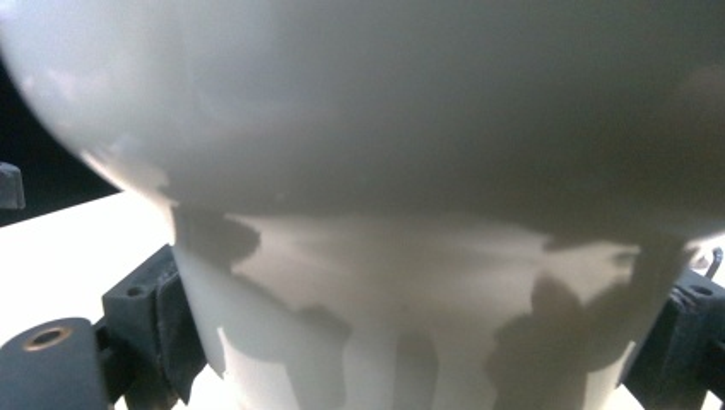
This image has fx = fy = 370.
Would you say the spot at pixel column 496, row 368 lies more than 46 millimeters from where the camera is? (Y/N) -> Y
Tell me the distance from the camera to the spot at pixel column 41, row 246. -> about 331 millimeters
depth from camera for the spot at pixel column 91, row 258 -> about 317 millimeters
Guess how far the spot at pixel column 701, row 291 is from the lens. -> about 66 millimeters
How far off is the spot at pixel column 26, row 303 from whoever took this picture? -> about 263 millimeters
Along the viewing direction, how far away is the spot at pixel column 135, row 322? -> about 63 millimeters
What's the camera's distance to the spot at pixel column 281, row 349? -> about 62 millimeters
